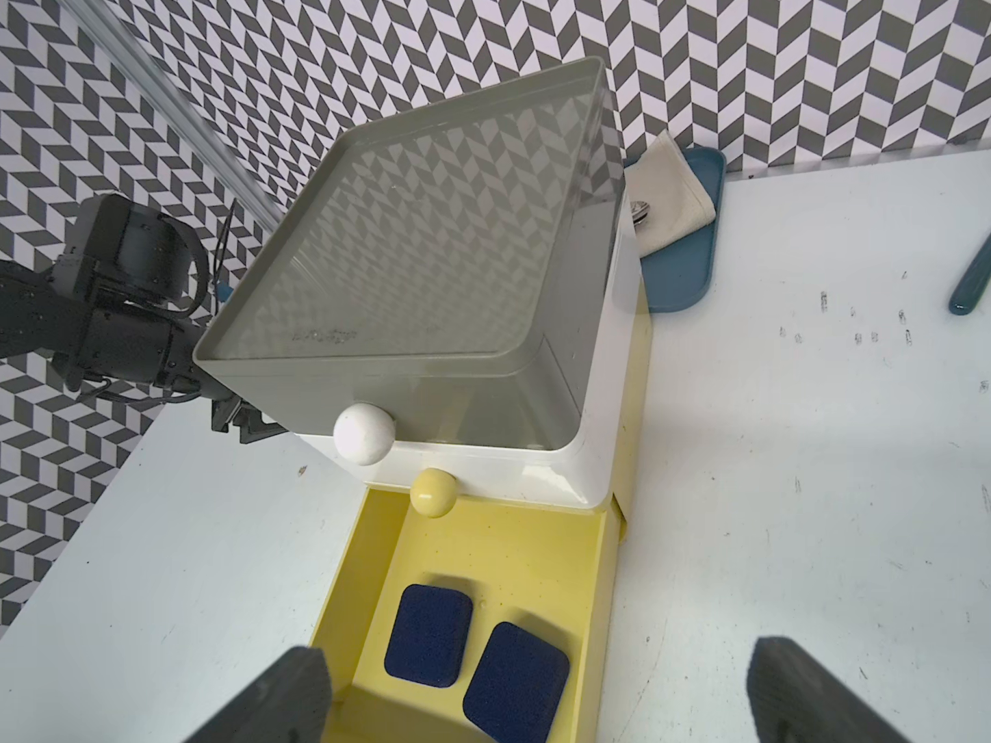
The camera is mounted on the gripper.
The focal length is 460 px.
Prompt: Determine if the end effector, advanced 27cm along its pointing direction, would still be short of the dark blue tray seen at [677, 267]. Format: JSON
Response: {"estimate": true}

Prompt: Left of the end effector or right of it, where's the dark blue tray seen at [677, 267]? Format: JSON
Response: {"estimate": "right"}

